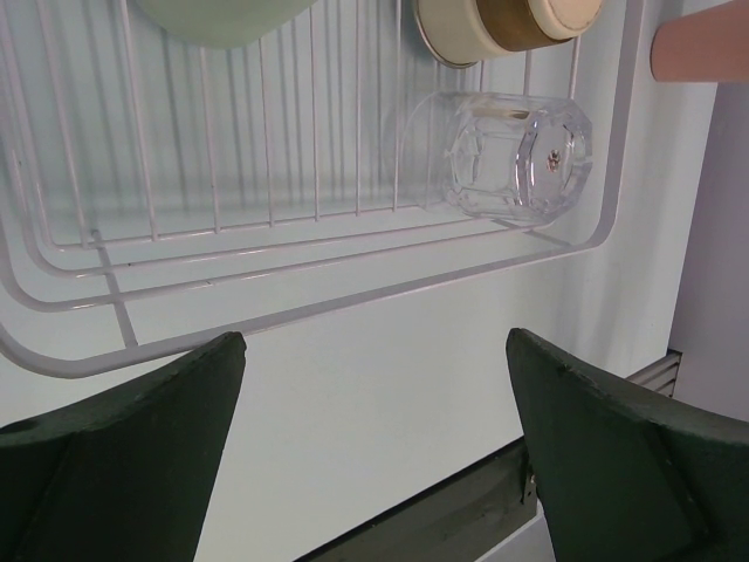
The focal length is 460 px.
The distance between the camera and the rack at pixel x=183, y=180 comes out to 9.4 inches.
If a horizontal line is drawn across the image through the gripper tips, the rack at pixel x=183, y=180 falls above it.
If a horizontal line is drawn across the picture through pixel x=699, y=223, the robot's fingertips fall below it.
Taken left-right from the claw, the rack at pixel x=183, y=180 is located 4.0 inches left.
